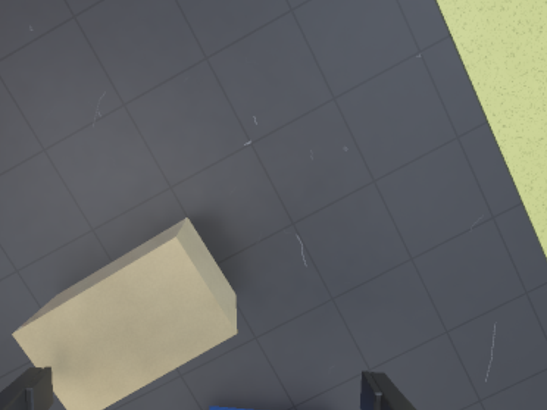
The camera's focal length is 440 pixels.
Guess how far the block @ (131, 321) is from the lens. In mm, please. Answer: Around 155mm
What's the range from the camera to point (355, 49) in mm? Answer: Around 192mm
How far back from the lens is point (222, 27) in mm? Answer: Around 185mm
Find the distance between point (475, 234) and the camera. In mm, please. Answer: Around 208mm
Give me the direct distance from the block @ (131, 321) to point (496, 322). In mm, please. Answer: Around 166mm
Which lies at a shorter distance from the camera: point (496, 322) or point (146, 37)? Answer: Point (146, 37)
